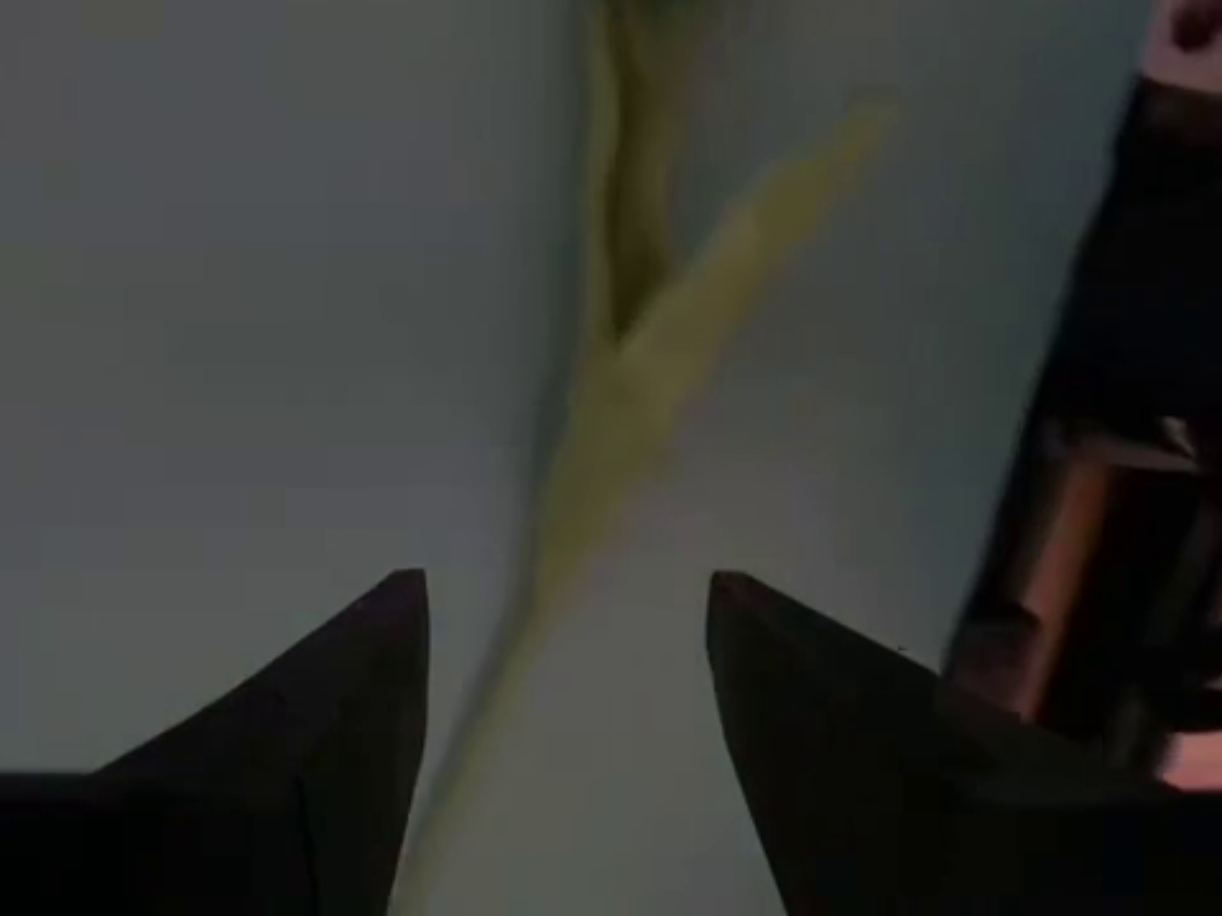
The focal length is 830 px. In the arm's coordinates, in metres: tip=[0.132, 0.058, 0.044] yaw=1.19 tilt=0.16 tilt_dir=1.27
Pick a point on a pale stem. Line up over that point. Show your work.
Pale stem: at (605, 432)
Where the gripper would land: (511, 472)
Offset right in the picture: about 0.018 m
Offset up in the picture: about 0.007 m
Picture right, in the arm's axes = (cos(yaw), sin(yaw)) = (cos(1.19), sin(1.19)) = (0.372, 0.928)
Picture up, in the arm's axes = (-sin(yaw), cos(yaw)) = (-0.928, 0.372)
Move = offset right * picture right + offset up * picture up = 0.018 * (0.372, 0.928) + 0.007 * (-0.928, 0.372) = (0.000, 0.019) m
Goal = tip + move = (0.132, 0.058) + (0.000, 0.019) = (0.132, 0.077) m
Distance to move = sqrt(0.000^2 + 0.019^2) = 0.019 m
Lined up before the move (within 0.02 m)? 0.019 < 0.02, so yes
